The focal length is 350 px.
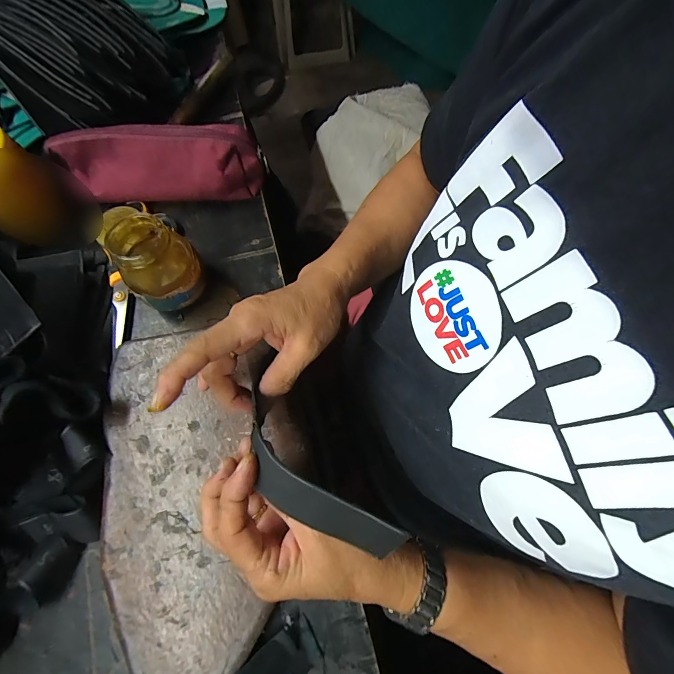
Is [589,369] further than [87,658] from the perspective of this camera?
No

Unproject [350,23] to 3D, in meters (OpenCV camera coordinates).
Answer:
(0.053, -1.208, 1.346)

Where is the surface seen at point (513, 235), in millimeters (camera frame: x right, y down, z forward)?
(93, -54, 185)

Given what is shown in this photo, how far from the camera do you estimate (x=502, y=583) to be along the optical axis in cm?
24.2

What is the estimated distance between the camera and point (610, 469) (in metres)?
0.148

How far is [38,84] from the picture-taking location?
1.233ft

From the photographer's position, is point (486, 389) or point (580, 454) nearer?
point (580, 454)

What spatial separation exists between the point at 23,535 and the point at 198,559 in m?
0.149

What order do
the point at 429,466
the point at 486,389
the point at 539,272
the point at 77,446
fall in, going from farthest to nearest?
the point at 77,446 > the point at 429,466 > the point at 486,389 > the point at 539,272

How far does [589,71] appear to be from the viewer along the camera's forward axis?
0.483 ft

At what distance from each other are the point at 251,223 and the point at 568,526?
38.8 centimetres

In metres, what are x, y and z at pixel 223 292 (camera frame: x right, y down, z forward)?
(-0.122, -0.048, 0.373)

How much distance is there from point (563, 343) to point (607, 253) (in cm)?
4.3

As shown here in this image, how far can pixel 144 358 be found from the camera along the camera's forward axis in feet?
1.087

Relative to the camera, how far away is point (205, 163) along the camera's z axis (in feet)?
1.217

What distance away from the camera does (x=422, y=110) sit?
756 mm

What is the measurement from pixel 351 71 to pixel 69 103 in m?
1.473

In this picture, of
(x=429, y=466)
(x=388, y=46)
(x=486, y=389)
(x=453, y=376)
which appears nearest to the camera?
(x=486, y=389)

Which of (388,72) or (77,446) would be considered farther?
(388,72)

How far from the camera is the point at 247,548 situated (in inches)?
7.85

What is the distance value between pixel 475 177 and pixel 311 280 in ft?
0.433

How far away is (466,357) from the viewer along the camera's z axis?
0.704ft
